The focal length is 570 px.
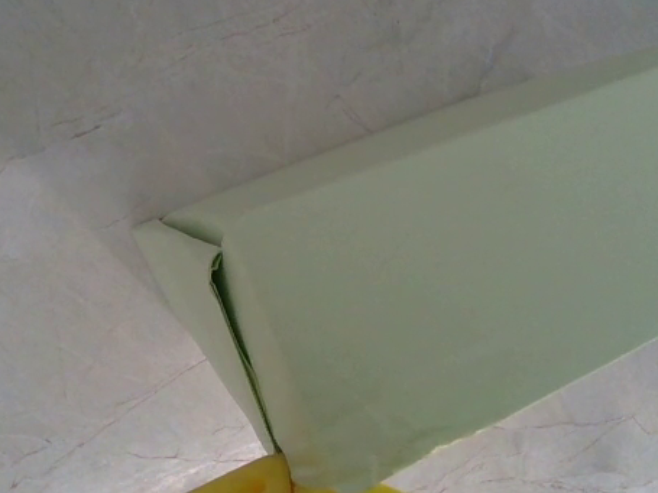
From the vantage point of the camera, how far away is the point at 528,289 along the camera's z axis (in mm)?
97

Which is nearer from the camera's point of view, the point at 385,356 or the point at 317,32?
the point at 385,356

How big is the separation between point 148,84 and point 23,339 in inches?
3.34

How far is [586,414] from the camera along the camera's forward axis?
0.834 feet

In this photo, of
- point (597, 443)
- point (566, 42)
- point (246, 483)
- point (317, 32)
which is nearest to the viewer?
point (246, 483)

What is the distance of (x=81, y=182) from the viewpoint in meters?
0.164

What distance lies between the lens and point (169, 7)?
16.8 cm

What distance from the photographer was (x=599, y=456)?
0.855ft

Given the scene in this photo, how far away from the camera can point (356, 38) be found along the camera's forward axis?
19.3 cm

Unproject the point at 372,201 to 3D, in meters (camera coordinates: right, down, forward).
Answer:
(0.006, -0.007, 0.088)

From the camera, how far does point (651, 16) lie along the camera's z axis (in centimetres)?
24.1

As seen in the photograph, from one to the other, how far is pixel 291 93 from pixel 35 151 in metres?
0.080

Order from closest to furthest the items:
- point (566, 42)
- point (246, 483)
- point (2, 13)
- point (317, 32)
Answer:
point (246, 483), point (2, 13), point (317, 32), point (566, 42)

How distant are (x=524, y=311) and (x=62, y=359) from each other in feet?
0.447

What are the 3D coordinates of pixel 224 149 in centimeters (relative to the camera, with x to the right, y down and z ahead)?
(-3.3, -3.1, 18.0)

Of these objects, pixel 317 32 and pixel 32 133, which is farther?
pixel 317 32

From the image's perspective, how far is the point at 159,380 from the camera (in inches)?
7.07

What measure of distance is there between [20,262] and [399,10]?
0.481ft

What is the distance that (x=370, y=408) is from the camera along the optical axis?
84 millimetres

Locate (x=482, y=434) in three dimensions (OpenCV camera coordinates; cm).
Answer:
(6.3, 7.7, 23.4)

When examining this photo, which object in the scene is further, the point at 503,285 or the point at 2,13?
the point at 2,13

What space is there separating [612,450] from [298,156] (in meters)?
0.201

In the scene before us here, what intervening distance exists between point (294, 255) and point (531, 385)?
1.80 inches
